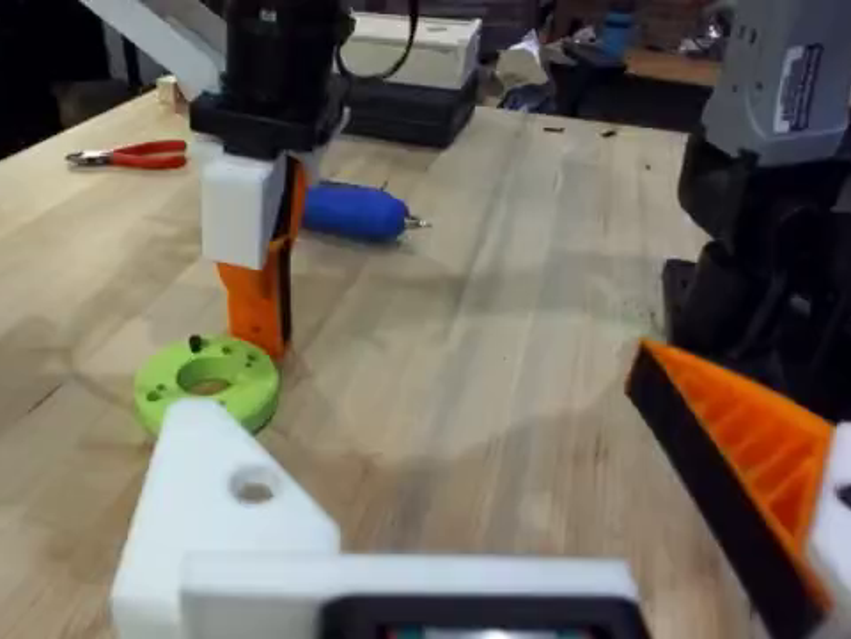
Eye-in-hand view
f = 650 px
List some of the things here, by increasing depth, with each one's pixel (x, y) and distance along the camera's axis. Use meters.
green object: [242, 377], 0.404 m
blue glue gun: [364, 213], 0.567 m
red pliers: [156, 155], 0.747 m
white box: [444, 54], 0.763 m
black box: [383, 110], 0.781 m

